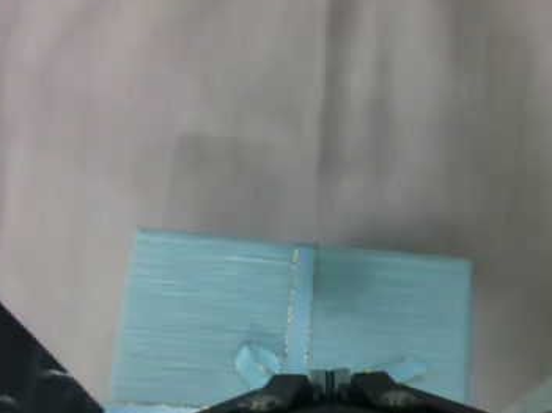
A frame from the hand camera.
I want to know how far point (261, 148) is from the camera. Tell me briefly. The camera is 0.386 m from point (261, 148).
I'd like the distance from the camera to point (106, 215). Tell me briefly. It's about 0.385 m away.
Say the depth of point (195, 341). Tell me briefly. The camera is 0.306 m from point (195, 341).
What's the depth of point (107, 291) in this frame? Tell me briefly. 0.385 m or so.
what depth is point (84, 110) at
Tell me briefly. Roughly 0.385 m from the viewpoint.
